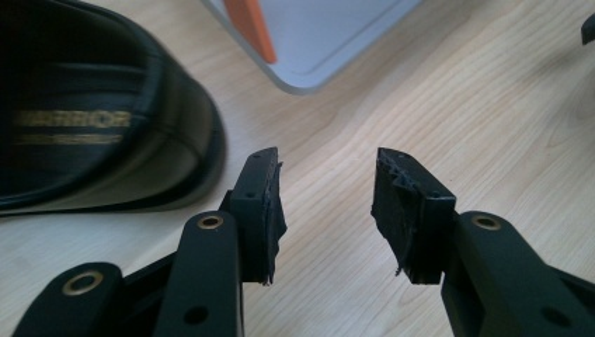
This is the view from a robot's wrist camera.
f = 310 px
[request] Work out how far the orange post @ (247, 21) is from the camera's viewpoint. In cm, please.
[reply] 18.2 centimeters
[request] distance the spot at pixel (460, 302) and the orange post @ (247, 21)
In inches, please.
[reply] 7.0 inches
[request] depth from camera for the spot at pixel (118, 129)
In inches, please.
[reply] 5.9 inches
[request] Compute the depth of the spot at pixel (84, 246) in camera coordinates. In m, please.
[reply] 0.173 meters
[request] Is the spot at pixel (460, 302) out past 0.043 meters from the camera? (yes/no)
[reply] yes
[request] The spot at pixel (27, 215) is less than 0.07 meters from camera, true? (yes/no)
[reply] no
